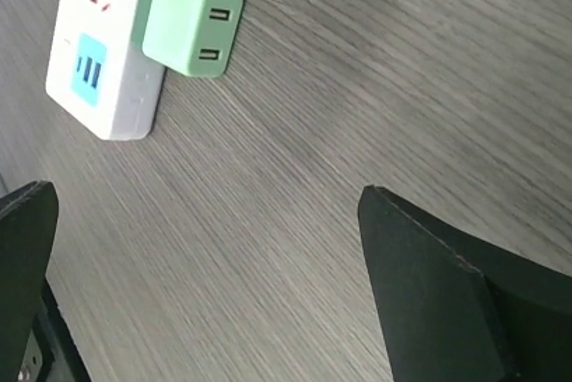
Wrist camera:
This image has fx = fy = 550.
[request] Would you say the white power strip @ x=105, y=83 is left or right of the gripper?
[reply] left
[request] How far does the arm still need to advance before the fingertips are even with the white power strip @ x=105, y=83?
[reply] 114 mm
